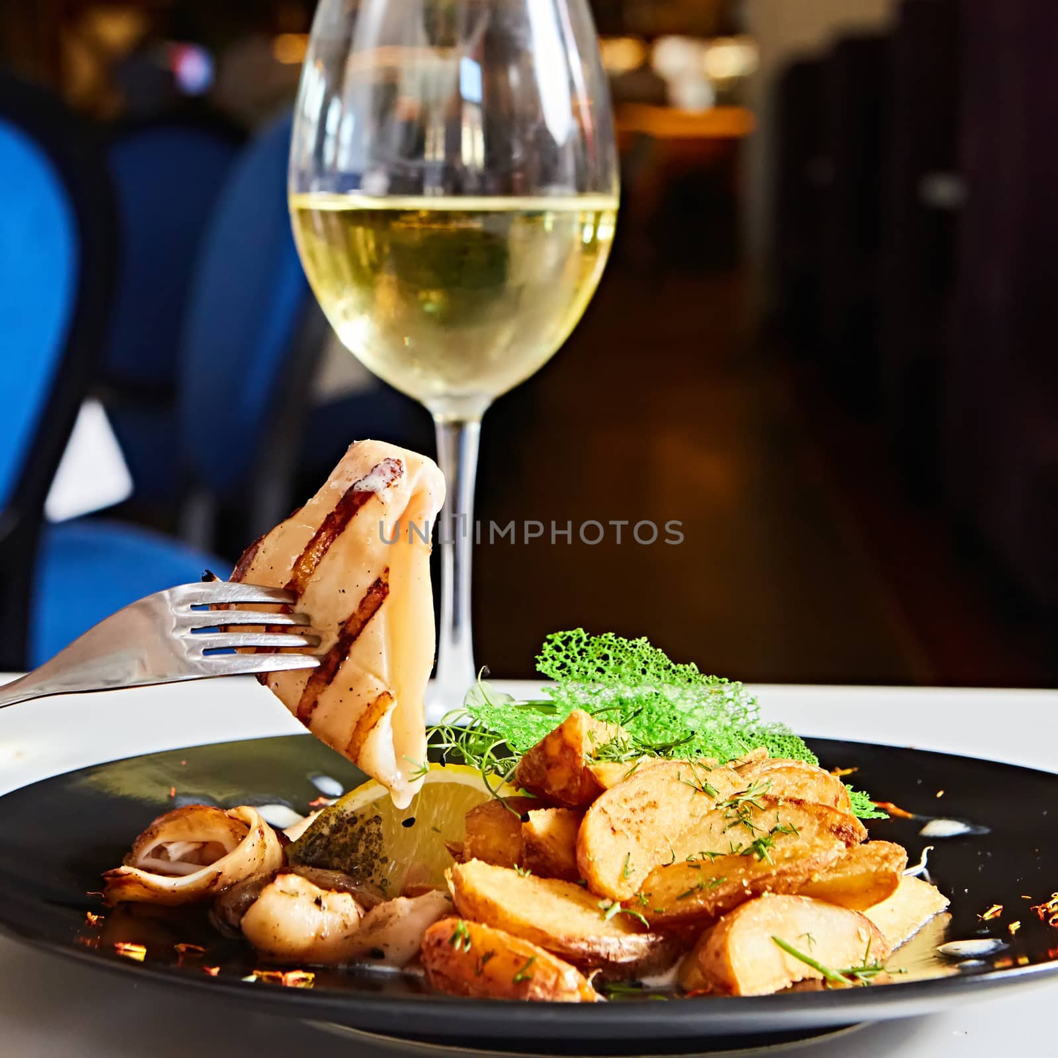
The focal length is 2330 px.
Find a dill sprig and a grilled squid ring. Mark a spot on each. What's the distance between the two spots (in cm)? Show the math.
Dill sprig: at (840, 975), depth ≈ 49.1 cm
Grilled squid ring: at (194, 855), depth ≈ 56.3 cm
Gap in the image plane ≈ 14.8 cm
Depth gap = 56.3 - 49.1 = 7.2 cm
Straight-line distance = sqrt(gap in the image plane^2 + depth gap^2) = sqrt(14.8^2 + 7.2^2) = 16.5 cm
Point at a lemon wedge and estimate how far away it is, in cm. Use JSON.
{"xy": [395, 830], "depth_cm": 58.1}
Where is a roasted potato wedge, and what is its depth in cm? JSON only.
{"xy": [550, 915], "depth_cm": 50.0}
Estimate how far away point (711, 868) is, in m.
0.514
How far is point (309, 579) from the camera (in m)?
0.573
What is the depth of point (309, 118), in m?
0.712
